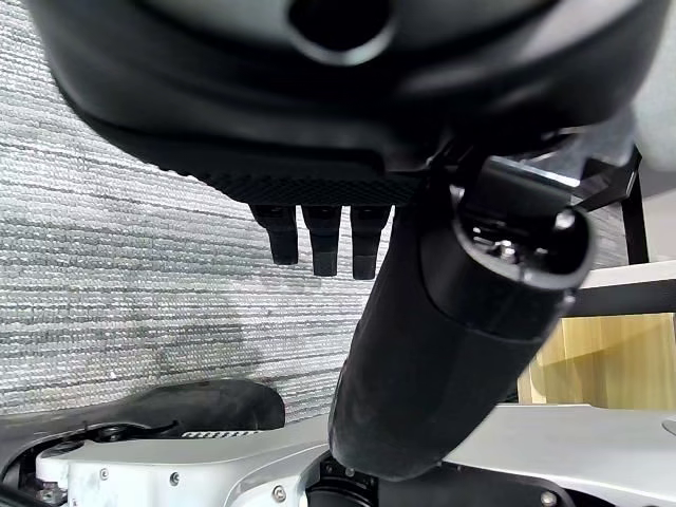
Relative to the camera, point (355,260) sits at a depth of 185 millimeters.
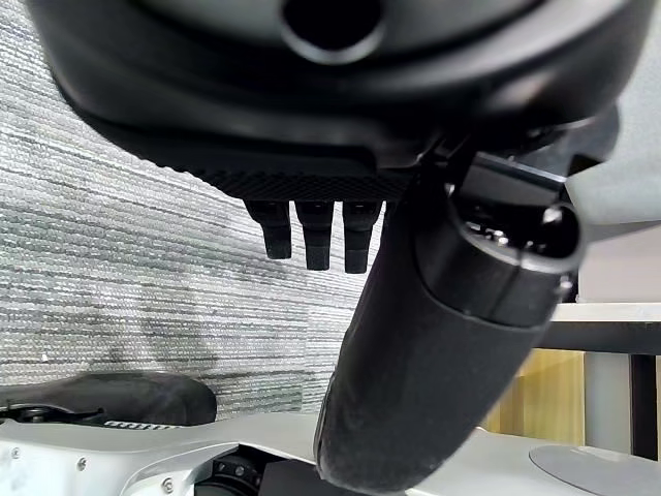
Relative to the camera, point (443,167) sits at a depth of 58 millimeters.
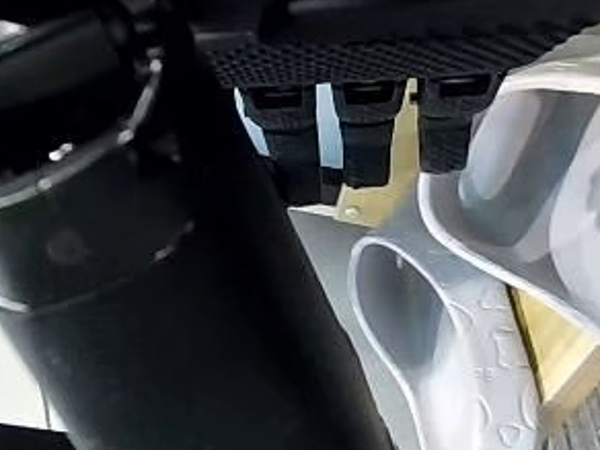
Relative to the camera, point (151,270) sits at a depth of 58 millimeters.
